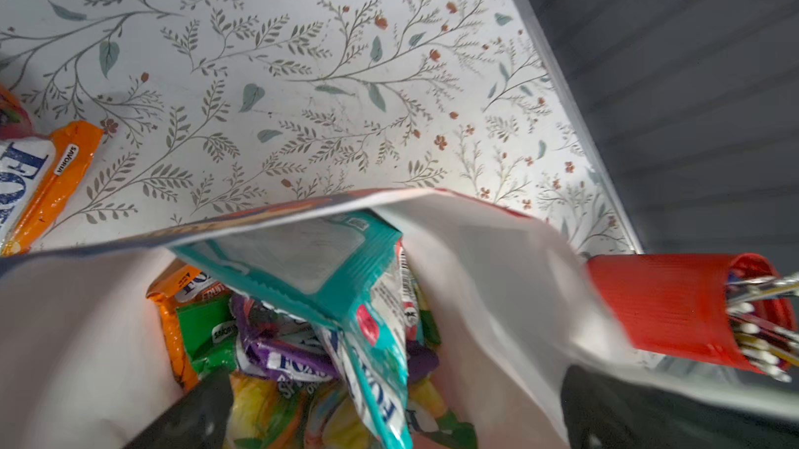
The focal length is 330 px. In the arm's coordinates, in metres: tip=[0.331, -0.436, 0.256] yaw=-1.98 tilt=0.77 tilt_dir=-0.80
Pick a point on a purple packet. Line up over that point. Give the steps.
Purple packet: at (280, 355)
Going straight down, the gripper lands at: (353, 355)
Error right in the image: about -0.026 m
Error up in the image: about -0.009 m
Image right, in the arm's axes = (cos(yaw), sin(yaw)) = (cos(-1.98), sin(-1.98)) = (-0.398, -0.917)
Image up, in the arm's axes = (-sin(yaw), cos(yaw)) = (0.917, -0.398)
Move = error right * image right + error up * image up = -0.026 * (-0.398, -0.917) + (-0.009) * (0.917, -0.398) = (0.002, 0.027) m
Target = tip + move = (0.331, -0.436) + (0.002, 0.027) = (0.333, -0.409) m
Length of the move = sqrt(0.002^2 + 0.027^2) = 0.027 m
Lined up already (within 0.02 m)? 0.027 >= 0.02, so no
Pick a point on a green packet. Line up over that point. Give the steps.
Green packet: at (200, 326)
Going straight down, the gripper lands at: (353, 355)
Error right in the image: about -0.069 m
Error up in the image: about 0.006 m
Image right, in the arm's axes = (cos(yaw), sin(yaw)) = (cos(-1.98), sin(-1.98)) = (-0.398, -0.917)
Image up, in the arm's axes = (-sin(yaw), cos(yaw)) = (0.917, -0.398)
Move = error right * image right + error up * image up = -0.069 * (-0.398, -0.917) + 0.006 * (0.917, -0.398) = (0.033, 0.061) m
Target = tip + move = (0.331, -0.436) + (0.033, 0.061) = (0.364, -0.375) m
Length of the move = sqrt(0.033^2 + 0.061^2) = 0.069 m
Lined up already (within 0.02 m)? 0.069 >= 0.02, so no
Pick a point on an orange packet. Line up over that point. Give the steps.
Orange packet: at (166, 300)
Going straight down, the gripper lands at: (353, 355)
Error right in the image: about -0.087 m
Error up in the image: about 0.019 m
Image right, in the arm's axes = (cos(yaw), sin(yaw)) = (cos(-1.98), sin(-1.98)) = (-0.398, -0.917)
Image up, in the arm's axes = (-sin(yaw), cos(yaw)) = (0.917, -0.398)
Move = error right * image right + error up * image up = -0.087 * (-0.398, -0.917) + 0.019 * (0.917, -0.398) = (0.052, 0.072) m
Target = tip + move = (0.331, -0.436) + (0.052, 0.072) = (0.383, -0.364) m
Length of the move = sqrt(0.052^2 + 0.072^2) = 0.089 m
Lined up already (within 0.02 m)? 0.089 >= 0.02, so no
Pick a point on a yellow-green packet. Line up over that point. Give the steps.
Yellow-green packet: at (280, 439)
Going straight down, the gripper lands at: (353, 355)
Error right in the image: about -0.023 m
Error up in the image: about -0.052 m
Image right, in the arm's axes = (cos(yaw), sin(yaw)) = (cos(-1.98), sin(-1.98)) = (-0.398, -0.917)
Image up, in the arm's axes = (-sin(yaw), cos(yaw)) = (0.917, -0.398)
Move = error right * image right + error up * image up = -0.023 * (-0.398, -0.917) + (-0.052) * (0.917, -0.398) = (-0.039, 0.042) m
Target = tip + move = (0.331, -0.436) + (-0.039, 0.042) = (0.292, -0.394) m
Length of the move = sqrt((-0.039)^2 + 0.042^2) = 0.057 m
Lined up already (within 0.02 m)? 0.057 >= 0.02, so no
